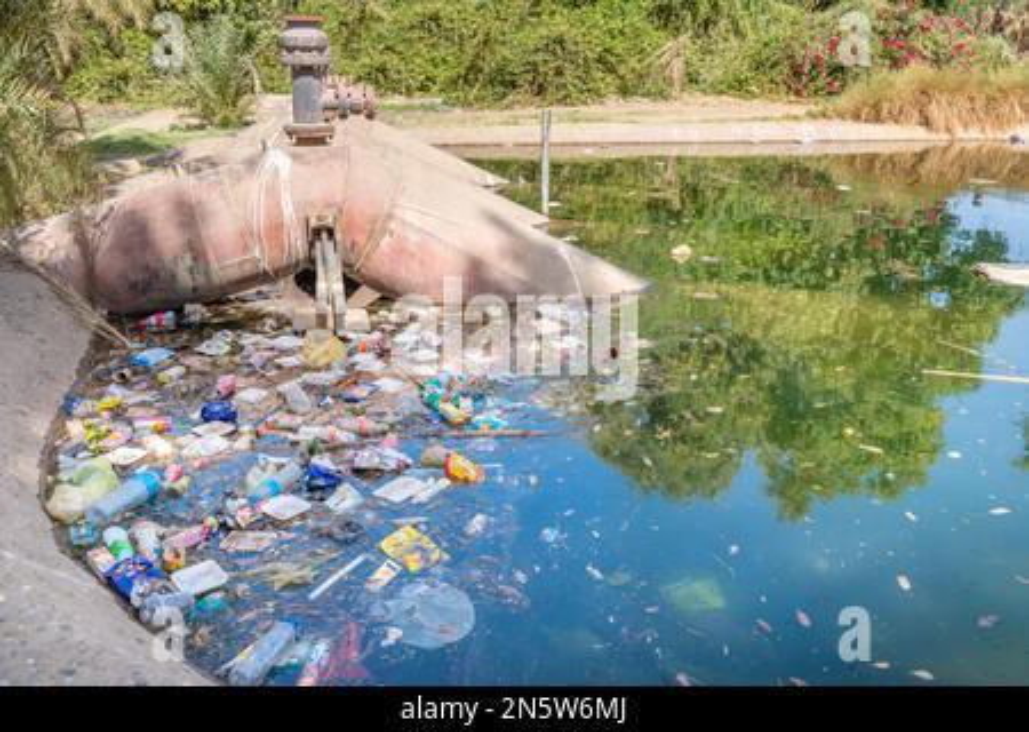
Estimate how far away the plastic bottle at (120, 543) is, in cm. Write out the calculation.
Endpoints: (110, 526), (123, 559)
Actual size: about 13.1 cm
Size in pixels = sqrt((123 - 110)^2 + (559 - 526)^2) = 35 px
Focal length: about 920 px
Depth = focal length * actual size / size in pixels = 920 * 13.1 / 35 = 344.3 cm
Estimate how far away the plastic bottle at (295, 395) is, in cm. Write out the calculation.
Endpoints: (286, 382), (304, 413)
Actual size: about 17.6 cm
Size in pixels = sqrt((304 - 286)^2 + (413 - 382)^2) = 36 px
Depth = focal length * actual size / size in pixels = 920 * 17.6 / 36 = 449.8 cm
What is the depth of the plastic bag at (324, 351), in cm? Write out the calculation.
Endpoints: (301, 349), (346, 349)
Actual size: about 25.4 cm
Size in pixels = 346 - 301 = 45 px
Depth = focal length * actual size / size in pixels = 920 * 25.4 / 45 = 519.3 cm
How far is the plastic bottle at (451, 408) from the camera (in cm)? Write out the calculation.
Endpoints: (424, 395), (472, 417)
Actual size: about 25.0 cm
Size in pixels = sqrt((472 - 424)^2 + (417 - 395)^2) = 53 px
Depth = focal length * actual size / size in pixels = 920 * 25.0 / 53 = 434.0 cm
